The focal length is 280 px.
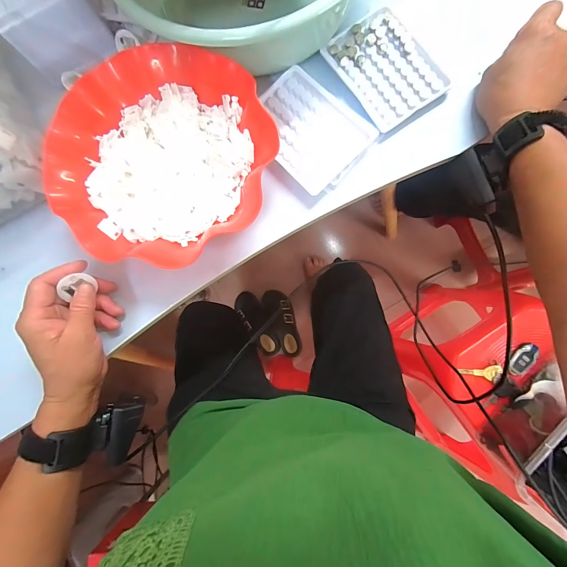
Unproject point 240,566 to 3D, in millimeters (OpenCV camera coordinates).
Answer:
(-24, 156, 155)

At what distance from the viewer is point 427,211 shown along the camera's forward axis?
2.130 feet

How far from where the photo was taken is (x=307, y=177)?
31.6 cm

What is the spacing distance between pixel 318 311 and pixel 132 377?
0.684 metres

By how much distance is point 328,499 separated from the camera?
18.0cm

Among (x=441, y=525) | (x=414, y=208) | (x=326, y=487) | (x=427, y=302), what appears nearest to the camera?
(x=441, y=525)

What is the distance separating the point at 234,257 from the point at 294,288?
0.730m

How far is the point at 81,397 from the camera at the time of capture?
269mm

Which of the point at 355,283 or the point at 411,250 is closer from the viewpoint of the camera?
the point at 355,283

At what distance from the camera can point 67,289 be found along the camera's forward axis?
0.281m

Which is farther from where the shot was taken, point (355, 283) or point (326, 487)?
point (355, 283)

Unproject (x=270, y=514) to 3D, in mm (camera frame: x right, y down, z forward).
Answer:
(-8, 146, 178)

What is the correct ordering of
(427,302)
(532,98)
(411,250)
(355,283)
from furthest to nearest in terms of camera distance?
(411,250) > (427,302) > (355,283) > (532,98)

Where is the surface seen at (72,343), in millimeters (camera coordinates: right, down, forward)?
(-196, 55, 260)

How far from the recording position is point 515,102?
27.2 cm

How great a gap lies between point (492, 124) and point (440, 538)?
35.5cm

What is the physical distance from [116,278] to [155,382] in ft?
2.513

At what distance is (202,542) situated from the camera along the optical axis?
165mm

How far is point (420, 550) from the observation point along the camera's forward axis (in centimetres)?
14.4

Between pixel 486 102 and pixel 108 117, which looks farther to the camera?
pixel 108 117

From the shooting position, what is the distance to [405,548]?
0.146m

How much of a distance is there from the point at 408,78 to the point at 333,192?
150mm

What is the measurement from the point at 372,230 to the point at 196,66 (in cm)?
82.0
